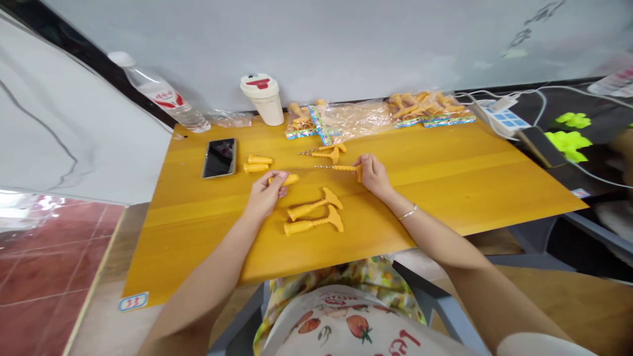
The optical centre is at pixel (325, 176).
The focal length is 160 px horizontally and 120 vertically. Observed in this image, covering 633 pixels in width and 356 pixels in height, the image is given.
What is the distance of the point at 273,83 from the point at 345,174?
0.340 m

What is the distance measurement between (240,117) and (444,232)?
658 mm

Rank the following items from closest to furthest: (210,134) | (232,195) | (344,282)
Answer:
1. (232,195)
2. (344,282)
3. (210,134)

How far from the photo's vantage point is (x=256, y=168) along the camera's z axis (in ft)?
1.270

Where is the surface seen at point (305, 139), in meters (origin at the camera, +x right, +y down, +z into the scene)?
(-0.061, -0.151, 0.479)

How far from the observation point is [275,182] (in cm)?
29.4

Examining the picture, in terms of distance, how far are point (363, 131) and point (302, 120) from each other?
183mm

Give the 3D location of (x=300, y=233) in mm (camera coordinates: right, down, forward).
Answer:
(-52, 152, 317)

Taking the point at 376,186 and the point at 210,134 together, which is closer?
the point at 376,186

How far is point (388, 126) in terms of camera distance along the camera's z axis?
0.501 m

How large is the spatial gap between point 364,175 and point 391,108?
1.328 feet

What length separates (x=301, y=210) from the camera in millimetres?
328

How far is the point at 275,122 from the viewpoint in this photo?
47.4 cm

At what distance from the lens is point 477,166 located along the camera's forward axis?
0.430 m

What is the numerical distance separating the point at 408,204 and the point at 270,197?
26.7 cm

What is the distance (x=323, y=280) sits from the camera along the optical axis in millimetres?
406

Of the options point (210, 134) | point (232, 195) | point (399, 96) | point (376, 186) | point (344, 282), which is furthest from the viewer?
point (399, 96)

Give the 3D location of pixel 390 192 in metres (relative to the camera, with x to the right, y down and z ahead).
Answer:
(0.128, 0.040, 0.309)

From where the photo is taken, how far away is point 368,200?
368 millimetres

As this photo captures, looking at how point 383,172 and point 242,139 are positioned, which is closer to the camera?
point 383,172

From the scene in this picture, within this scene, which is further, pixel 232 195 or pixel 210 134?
pixel 210 134

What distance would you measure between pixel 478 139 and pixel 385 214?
1.475 ft

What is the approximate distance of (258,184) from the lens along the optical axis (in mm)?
298
